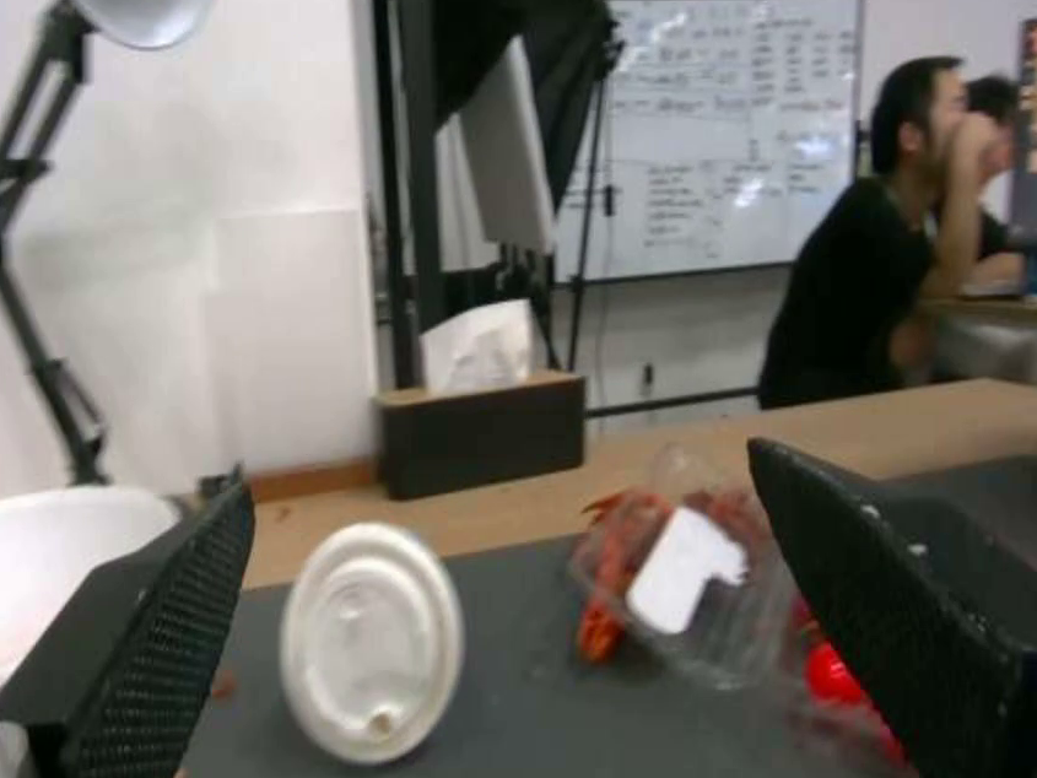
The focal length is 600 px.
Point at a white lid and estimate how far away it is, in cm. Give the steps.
Location: (372, 631)
Edges: (281, 643), (462, 643)
Span in pixels = 462 - 281 = 181 px
True span ≈ 8.5 cm
Depth = focal length · true span / span in pixels = 600 · 8.5 / 181 = 28.2 cm
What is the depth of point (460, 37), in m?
0.956
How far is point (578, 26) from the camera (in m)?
1.291
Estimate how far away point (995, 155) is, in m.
1.520
